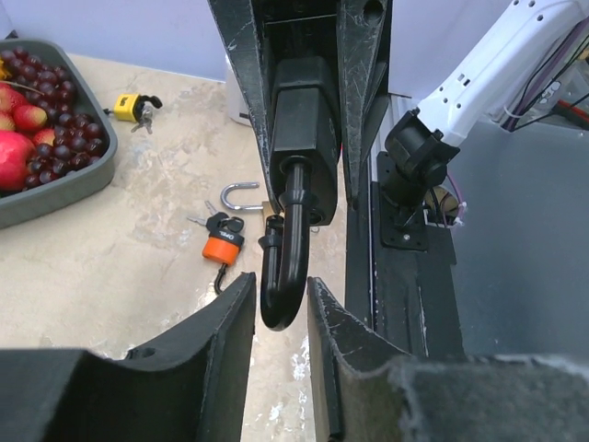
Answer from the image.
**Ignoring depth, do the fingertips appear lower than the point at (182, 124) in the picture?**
yes

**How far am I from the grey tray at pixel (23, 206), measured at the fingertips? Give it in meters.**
0.436m

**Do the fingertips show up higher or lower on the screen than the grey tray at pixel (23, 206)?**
lower

